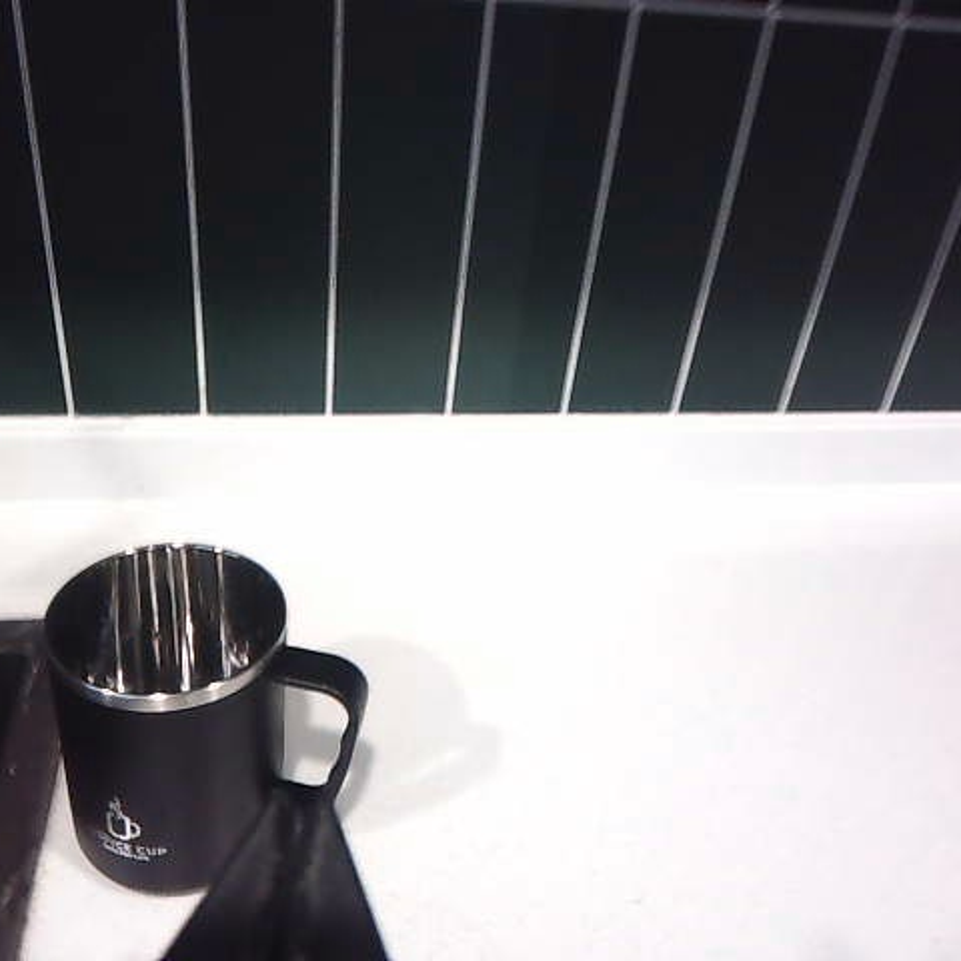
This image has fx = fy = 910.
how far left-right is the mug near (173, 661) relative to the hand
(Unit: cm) left by 9
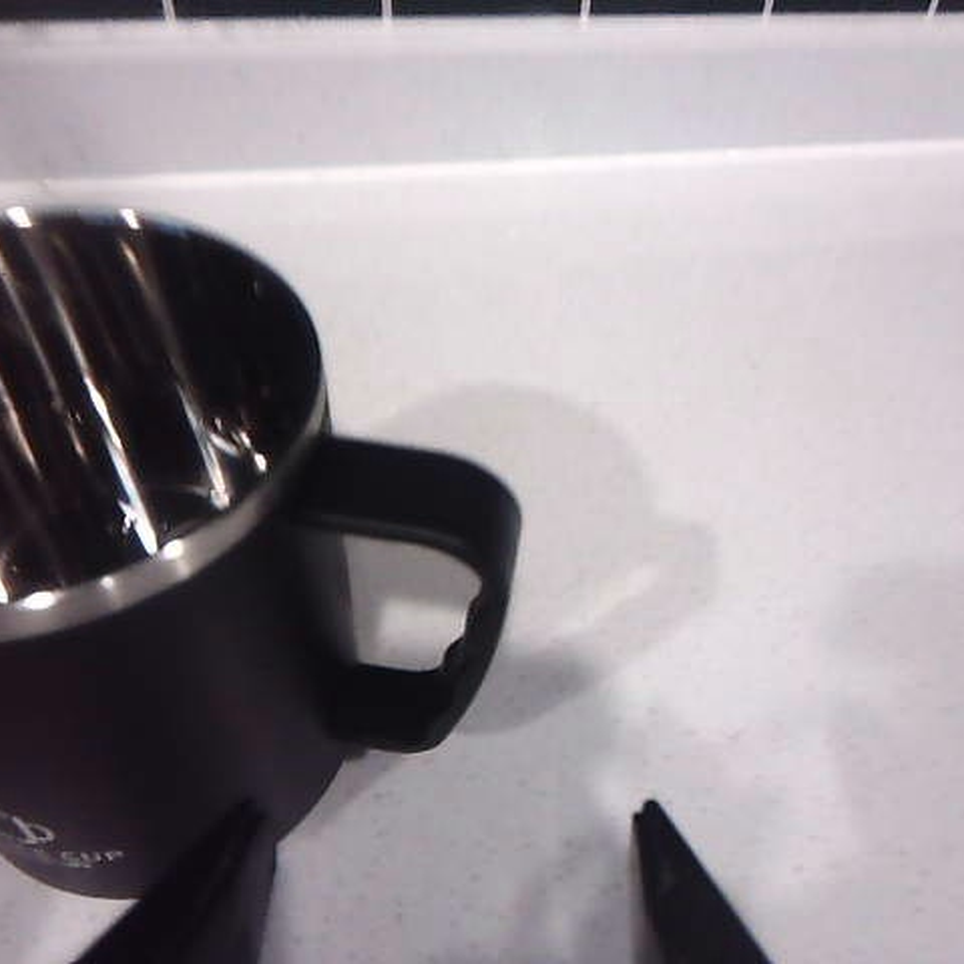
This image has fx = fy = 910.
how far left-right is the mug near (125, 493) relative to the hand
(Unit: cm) left by 8
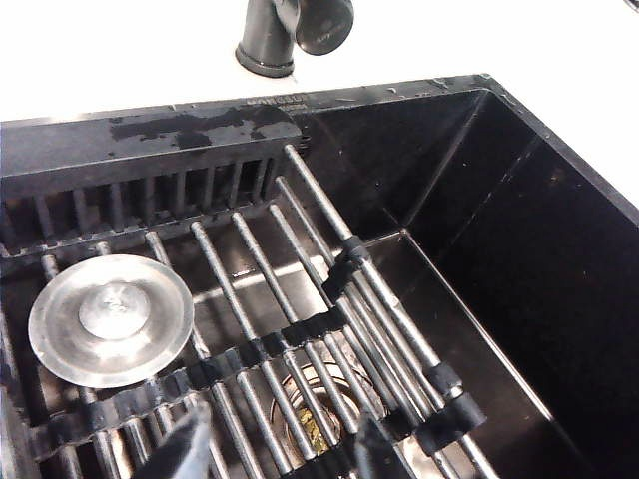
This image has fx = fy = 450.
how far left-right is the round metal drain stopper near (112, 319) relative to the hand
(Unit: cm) left by 11
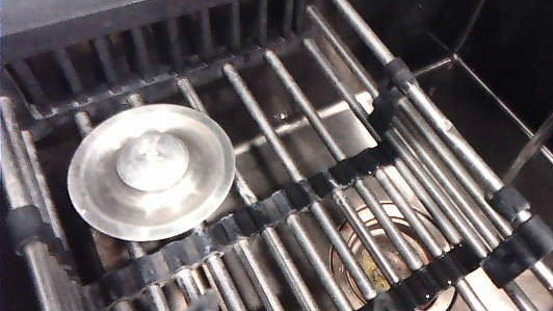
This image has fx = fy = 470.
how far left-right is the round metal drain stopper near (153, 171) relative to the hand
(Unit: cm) left by 9
